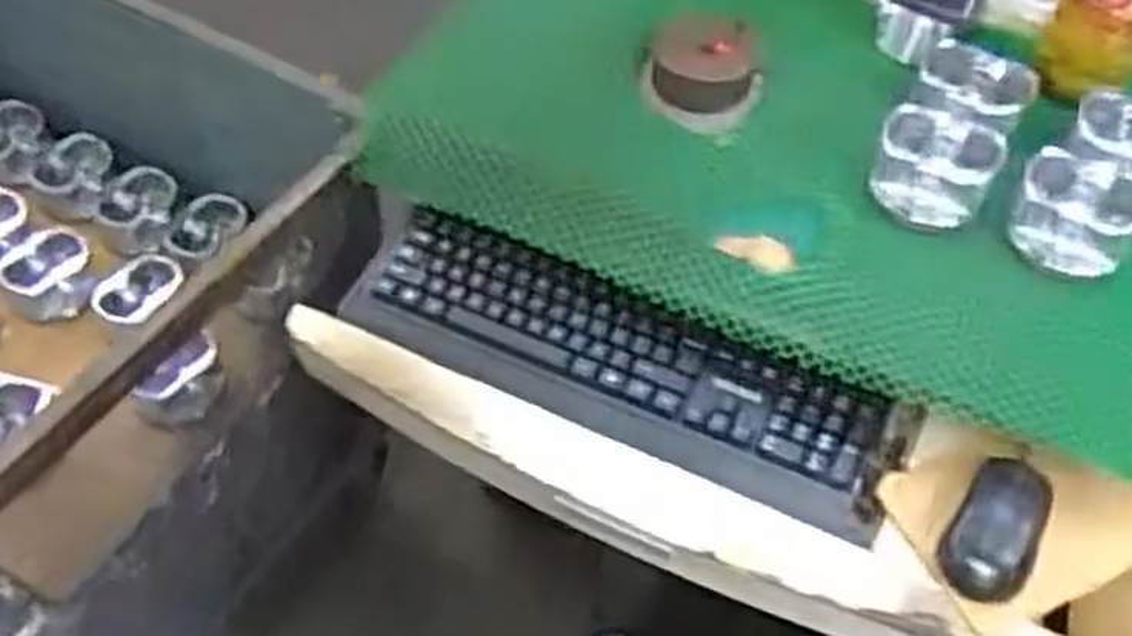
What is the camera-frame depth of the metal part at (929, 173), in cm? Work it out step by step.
Opposite edges: (882, 124), (1004, 164)
Actual size across the view ≈ 10.4 cm
Apparent size = √((1004 − 882)² + (164 − 124)²) = 128 px
Focal length ≈ 1180 px
Depth = focal length × actual size / apparent size = 1180 × 10.4 / 128 = 95.9 cm
